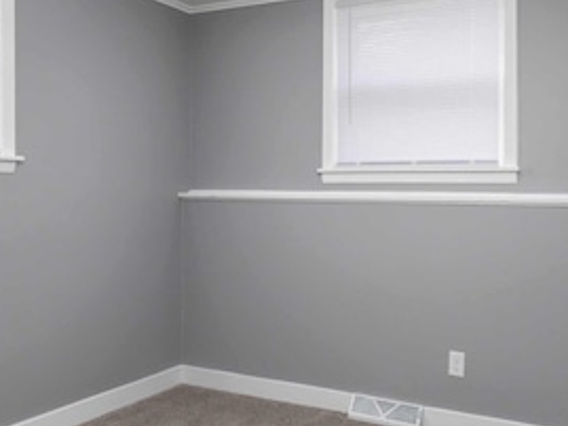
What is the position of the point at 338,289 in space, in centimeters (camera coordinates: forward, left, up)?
(354, -32, -43)

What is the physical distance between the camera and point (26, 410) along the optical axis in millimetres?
3124

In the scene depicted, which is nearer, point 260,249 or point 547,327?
point 547,327

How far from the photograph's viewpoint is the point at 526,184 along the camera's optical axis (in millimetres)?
3020

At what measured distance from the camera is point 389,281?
11.1ft

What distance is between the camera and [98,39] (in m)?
3.44

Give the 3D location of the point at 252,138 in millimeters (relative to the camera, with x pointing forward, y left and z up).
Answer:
(3869, 182, 456)

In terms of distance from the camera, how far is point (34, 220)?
3.14 metres

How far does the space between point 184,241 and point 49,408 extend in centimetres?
126

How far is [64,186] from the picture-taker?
328cm

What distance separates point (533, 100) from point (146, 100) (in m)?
2.14

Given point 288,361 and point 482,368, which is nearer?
point 482,368

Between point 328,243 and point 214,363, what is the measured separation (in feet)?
3.56

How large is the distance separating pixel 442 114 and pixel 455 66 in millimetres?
256

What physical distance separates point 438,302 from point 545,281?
1.80 ft

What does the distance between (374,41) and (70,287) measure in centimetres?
208

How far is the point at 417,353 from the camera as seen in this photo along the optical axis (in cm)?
331

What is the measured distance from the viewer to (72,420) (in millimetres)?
3332

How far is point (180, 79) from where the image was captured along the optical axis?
4001 mm

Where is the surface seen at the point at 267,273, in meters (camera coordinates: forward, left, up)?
(3.77, 0.09, -0.35)

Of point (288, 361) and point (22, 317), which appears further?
point (288, 361)
